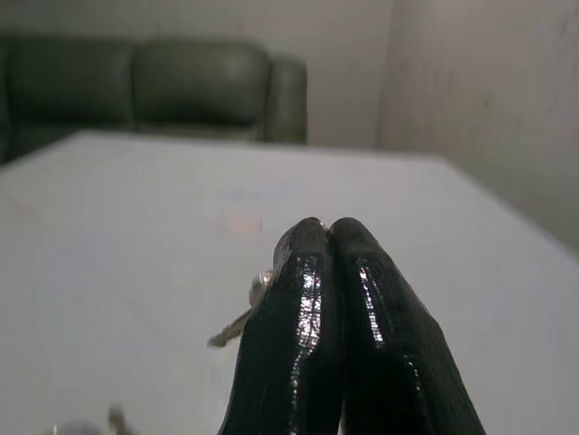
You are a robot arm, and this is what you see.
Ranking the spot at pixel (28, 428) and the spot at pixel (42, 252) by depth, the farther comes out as the spot at pixel (42, 252).
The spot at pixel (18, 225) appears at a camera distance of 411 mm.
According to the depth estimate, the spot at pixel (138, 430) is 200 mm from the camera.
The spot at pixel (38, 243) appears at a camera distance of 379 mm.
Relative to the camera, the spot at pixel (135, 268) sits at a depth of 348 mm.
